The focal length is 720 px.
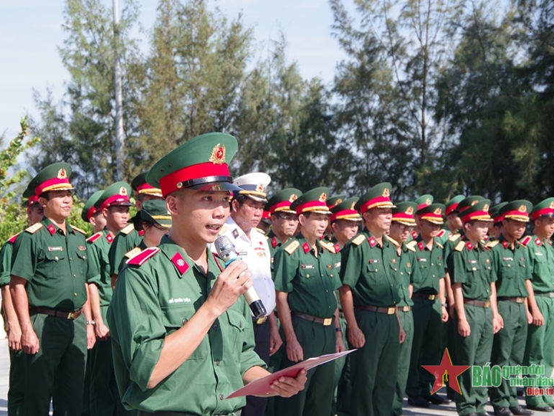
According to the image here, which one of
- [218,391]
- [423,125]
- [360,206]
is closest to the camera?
[218,391]

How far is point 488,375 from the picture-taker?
312 inches

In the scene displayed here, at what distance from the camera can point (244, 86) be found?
26.7 m

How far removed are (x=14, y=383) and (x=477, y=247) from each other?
498cm

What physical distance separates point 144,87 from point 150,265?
22916 millimetres

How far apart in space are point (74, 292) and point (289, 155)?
68.2 ft

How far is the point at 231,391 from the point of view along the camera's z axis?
2.76 m

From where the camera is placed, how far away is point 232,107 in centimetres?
2671

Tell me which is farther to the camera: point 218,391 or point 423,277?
point 423,277

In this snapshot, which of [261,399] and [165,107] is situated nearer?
[261,399]

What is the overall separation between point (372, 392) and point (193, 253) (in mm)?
4524

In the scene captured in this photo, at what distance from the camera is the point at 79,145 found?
86.8 feet

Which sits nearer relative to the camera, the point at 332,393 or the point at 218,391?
the point at 218,391

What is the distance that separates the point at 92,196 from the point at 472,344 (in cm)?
528

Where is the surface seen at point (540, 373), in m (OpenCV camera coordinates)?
(3.16, 1.98, 8.71)

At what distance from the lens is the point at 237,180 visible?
6129mm

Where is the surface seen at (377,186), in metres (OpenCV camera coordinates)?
(1.00, -0.22, 7.26)

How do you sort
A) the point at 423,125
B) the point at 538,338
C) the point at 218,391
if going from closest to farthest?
the point at 218,391
the point at 538,338
the point at 423,125

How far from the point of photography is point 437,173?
19685mm

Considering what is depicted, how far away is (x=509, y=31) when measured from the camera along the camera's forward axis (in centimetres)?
2018

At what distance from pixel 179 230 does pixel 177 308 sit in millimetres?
319

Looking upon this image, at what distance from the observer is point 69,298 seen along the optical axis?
6102mm

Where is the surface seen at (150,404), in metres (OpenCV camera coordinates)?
(-0.45, 0.70, 2.57)
